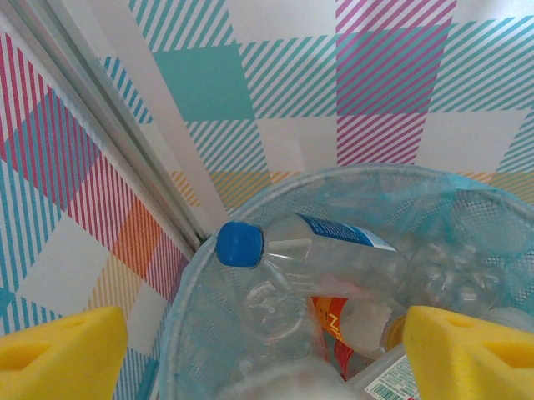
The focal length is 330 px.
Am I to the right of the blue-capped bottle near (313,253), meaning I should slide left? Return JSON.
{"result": false}
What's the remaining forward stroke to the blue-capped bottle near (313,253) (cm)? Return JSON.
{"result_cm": 13.0}
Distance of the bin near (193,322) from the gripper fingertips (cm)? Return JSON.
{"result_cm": 15.2}
